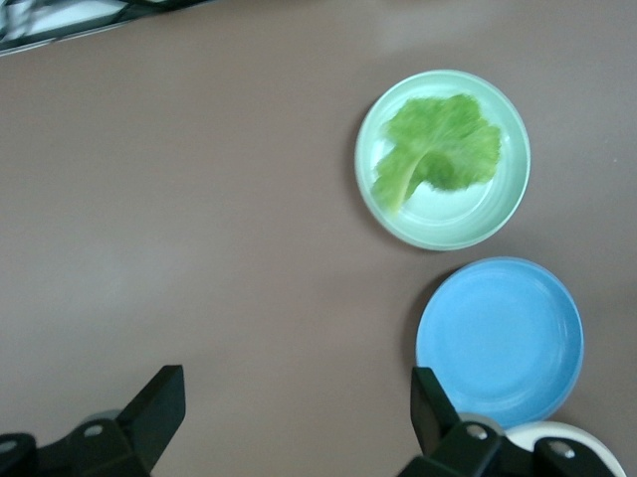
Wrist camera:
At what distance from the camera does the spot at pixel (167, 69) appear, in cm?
roughly 42.9cm
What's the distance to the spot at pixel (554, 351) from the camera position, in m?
roughly 0.456m
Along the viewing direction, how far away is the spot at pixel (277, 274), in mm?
roughly 441mm
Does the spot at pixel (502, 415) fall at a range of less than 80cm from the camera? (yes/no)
yes
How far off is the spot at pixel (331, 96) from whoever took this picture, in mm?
roughly 443mm
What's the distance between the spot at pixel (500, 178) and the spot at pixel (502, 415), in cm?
roughly 27.9cm
